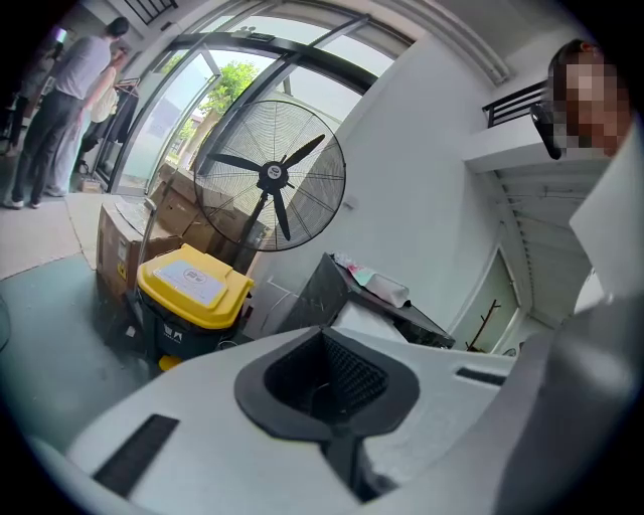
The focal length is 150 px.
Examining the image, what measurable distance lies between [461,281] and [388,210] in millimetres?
1325

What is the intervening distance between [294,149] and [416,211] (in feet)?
3.486

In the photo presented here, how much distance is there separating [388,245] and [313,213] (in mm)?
703

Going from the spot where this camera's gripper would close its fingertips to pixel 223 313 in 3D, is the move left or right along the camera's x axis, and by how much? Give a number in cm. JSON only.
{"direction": "left", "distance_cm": 32.1}

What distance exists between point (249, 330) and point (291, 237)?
2.508 ft

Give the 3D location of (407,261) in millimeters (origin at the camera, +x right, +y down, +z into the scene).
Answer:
(749, 53, 1213)

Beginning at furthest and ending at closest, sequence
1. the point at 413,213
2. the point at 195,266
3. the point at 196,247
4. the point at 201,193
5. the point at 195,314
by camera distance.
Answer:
the point at 413,213, the point at 196,247, the point at 201,193, the point at 195,266, the point at 195,314

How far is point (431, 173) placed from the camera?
3.555ft

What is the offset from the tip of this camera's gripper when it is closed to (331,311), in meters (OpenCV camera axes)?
(0.020, 0.095, 0.273)

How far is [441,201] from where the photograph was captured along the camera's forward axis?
115.0 cm

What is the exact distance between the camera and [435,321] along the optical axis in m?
1.441

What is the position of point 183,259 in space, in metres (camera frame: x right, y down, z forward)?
(-0.559, 0.017, 0.495)

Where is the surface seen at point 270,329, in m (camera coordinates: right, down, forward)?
(-0.356, 0.527, 0.979)

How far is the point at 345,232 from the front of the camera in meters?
1.107

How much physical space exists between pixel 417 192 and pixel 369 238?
1.950 feet

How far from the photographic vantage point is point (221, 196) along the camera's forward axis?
2.083 feet

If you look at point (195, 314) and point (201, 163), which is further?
point (201, 163)

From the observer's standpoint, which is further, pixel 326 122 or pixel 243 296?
pixel 326 122

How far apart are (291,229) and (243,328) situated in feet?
2.754

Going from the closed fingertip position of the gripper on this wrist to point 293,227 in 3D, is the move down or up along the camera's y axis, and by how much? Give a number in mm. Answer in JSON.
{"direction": "up", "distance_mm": 200}

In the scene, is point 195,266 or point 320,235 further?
point 320,235

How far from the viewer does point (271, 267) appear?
1.075m

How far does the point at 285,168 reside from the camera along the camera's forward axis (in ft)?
2.274

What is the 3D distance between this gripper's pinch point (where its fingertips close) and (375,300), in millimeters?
337

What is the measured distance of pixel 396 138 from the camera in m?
0.990

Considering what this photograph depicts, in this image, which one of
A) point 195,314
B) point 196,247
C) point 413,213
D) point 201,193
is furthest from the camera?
point 413,213

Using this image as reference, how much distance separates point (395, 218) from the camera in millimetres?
1128
